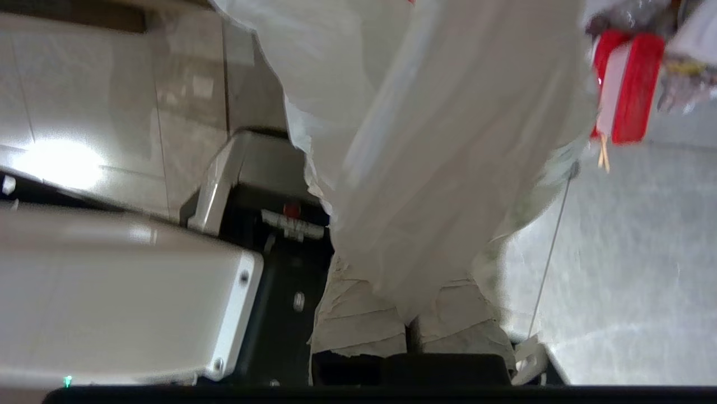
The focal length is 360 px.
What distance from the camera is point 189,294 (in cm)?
37.4

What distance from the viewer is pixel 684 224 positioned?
0.652m

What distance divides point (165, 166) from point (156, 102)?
0.606 feet

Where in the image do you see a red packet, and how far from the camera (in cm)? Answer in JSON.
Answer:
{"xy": [624, 84], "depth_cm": 55.2}

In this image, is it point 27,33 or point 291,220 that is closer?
point 291,220

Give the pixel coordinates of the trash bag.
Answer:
[448,140]

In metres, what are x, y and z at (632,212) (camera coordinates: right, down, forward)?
(0.515, 0.016, 0.677)

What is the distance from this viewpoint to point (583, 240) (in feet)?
2.361

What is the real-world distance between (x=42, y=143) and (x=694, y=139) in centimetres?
178.6

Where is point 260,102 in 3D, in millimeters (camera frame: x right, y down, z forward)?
(-247, -252, 902)

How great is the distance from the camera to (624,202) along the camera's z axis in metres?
0.676

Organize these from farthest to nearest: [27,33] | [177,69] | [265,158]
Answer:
[27,33] → [177,69] → [265,158]

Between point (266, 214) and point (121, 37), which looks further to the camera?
point (121, 37)

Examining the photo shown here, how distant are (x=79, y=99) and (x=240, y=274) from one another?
112.6 cm

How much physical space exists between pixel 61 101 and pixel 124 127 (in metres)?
0.276

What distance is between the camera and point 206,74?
0.935 metres

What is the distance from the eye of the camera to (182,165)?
104.8cm

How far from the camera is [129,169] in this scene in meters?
1.133

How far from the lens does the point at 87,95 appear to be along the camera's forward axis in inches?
43.73
